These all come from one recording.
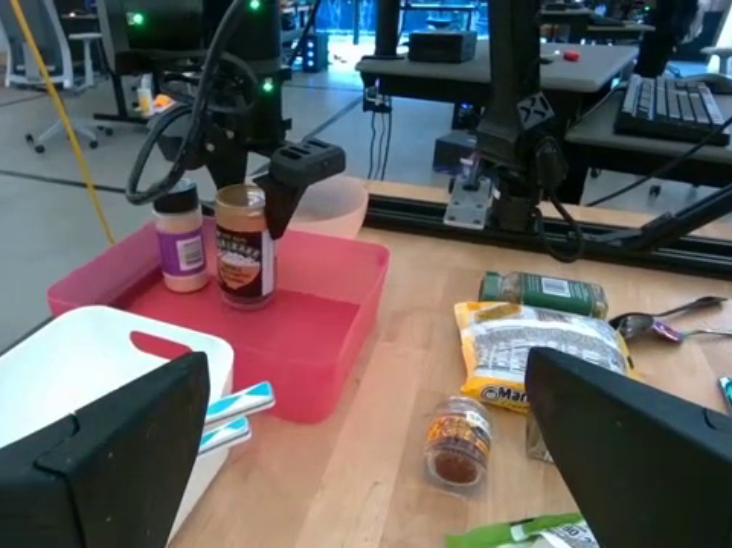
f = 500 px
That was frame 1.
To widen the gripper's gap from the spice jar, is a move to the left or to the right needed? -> right
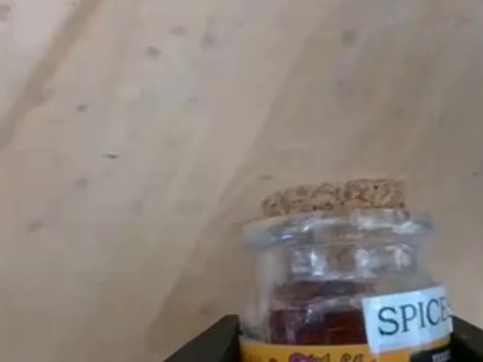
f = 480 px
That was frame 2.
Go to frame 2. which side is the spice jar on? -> right
